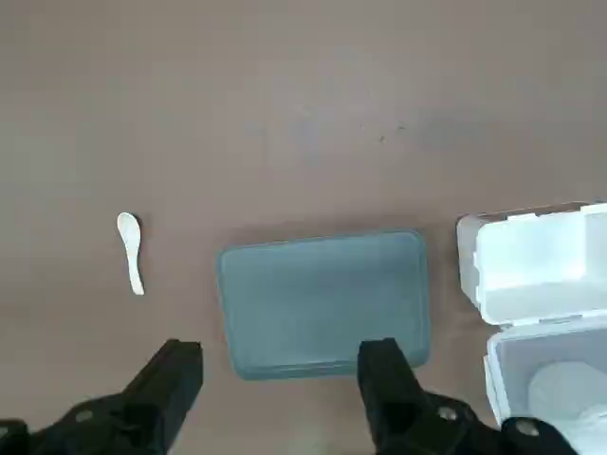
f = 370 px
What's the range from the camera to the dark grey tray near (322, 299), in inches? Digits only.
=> 24.6
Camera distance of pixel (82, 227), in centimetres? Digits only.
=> 63.7
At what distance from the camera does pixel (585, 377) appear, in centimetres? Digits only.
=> 57.5
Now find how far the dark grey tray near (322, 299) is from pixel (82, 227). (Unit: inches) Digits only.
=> 17.2
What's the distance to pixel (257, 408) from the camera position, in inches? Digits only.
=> 26.9
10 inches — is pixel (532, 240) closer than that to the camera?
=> No.
